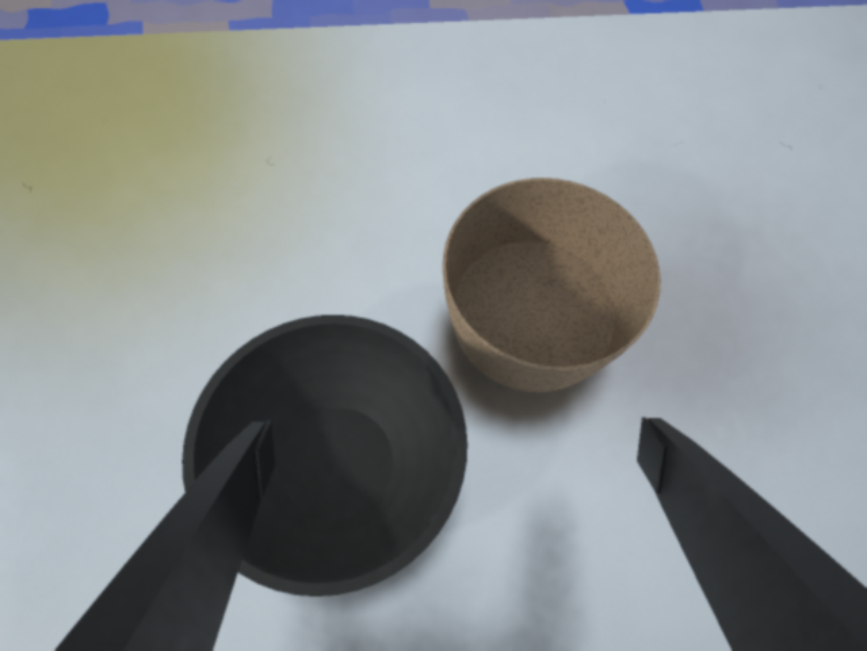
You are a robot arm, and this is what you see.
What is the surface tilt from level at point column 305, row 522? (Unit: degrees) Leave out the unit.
32
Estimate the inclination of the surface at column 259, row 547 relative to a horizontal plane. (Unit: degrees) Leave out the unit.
56
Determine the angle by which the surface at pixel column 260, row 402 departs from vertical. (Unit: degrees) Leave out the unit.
44
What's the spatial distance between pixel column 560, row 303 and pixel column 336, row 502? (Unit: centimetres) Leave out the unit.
12
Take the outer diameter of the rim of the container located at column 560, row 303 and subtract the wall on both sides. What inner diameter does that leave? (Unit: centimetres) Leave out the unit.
7
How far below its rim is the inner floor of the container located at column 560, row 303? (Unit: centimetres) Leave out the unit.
4
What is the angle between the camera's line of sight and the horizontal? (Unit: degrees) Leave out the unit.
66
